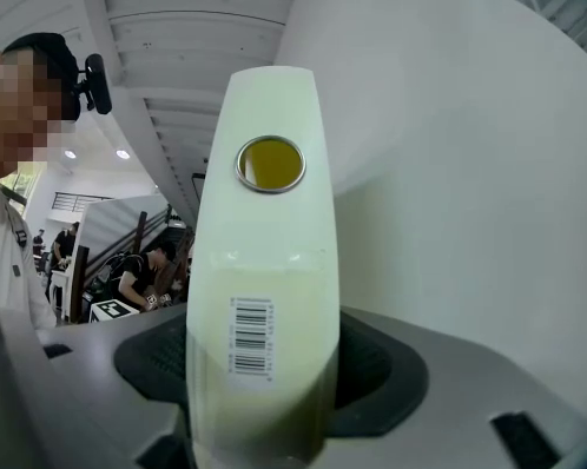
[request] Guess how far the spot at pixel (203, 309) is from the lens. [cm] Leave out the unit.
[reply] 8.0
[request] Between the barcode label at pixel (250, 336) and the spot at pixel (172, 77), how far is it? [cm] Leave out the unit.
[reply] 179.9
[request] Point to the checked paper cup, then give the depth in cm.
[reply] not in the image
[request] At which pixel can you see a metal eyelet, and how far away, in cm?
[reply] (269, 164), 9.6 centimetres
